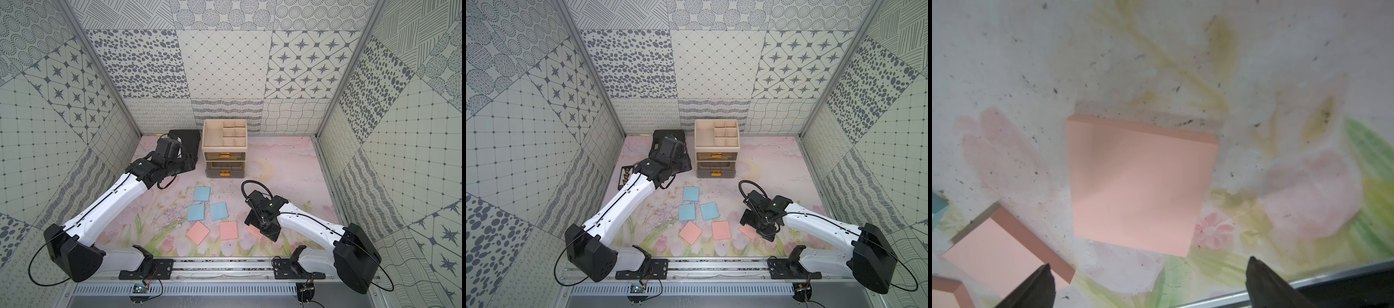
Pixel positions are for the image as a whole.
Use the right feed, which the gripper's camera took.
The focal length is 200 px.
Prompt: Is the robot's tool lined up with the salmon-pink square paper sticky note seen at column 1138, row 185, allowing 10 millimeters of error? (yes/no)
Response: no

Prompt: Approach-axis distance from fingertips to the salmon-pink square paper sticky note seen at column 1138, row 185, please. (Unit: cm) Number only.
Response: 3.2

